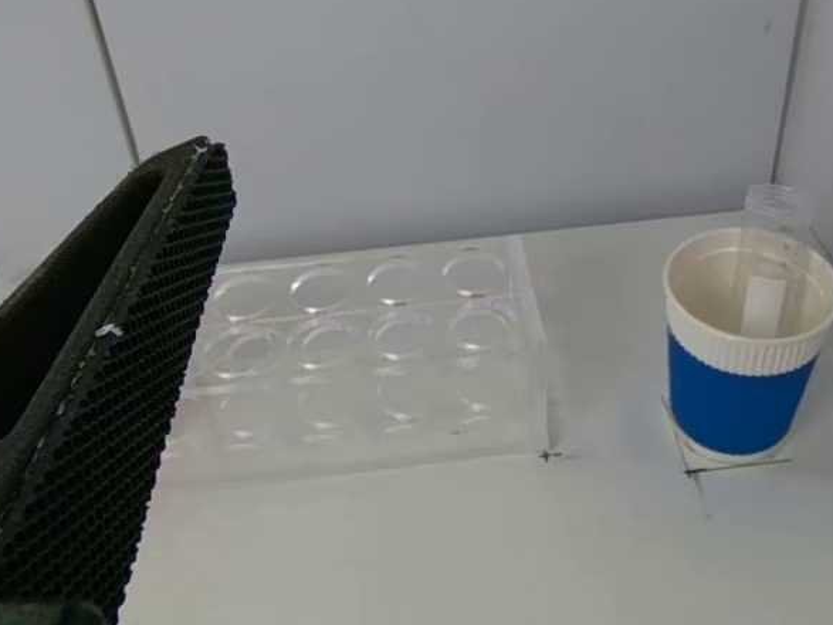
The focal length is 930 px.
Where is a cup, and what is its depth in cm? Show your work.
Location: (738, 374)
Endpoints: (668, 327), (811, 368)
Size in pixels = sqrt((811 - 668)^2 + (368 - 327)^2) = 149 px
Actual size ≈ 6.3 cm
Depth = focal length * actual size / size in pixels = 930 * 6.3 / 149 = 39.3 cm
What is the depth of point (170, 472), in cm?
43.9
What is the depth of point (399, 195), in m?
0.579
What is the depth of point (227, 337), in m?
0.490
